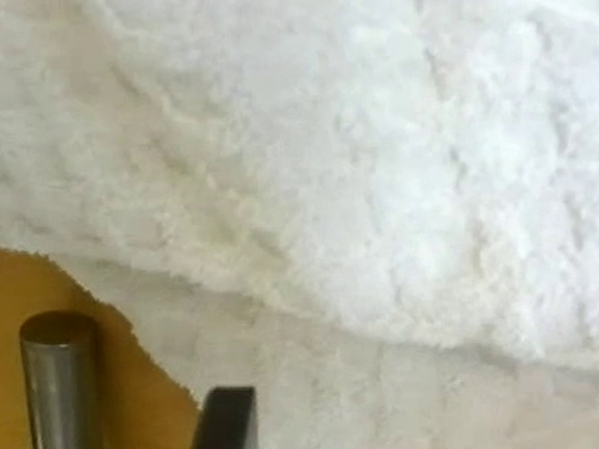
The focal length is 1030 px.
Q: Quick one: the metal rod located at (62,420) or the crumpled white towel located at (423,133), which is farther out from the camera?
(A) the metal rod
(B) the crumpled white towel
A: A
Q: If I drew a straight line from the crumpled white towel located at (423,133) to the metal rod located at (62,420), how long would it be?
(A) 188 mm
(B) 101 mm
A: A
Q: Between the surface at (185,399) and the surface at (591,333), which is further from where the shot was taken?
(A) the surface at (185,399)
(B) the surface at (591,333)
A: A
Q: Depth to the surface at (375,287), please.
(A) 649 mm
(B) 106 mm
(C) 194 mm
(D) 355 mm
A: C
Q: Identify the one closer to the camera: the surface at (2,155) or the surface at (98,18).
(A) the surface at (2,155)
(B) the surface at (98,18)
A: B
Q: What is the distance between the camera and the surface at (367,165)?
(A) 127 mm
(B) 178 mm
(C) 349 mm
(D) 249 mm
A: B
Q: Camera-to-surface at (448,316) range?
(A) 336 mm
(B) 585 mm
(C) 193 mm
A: C
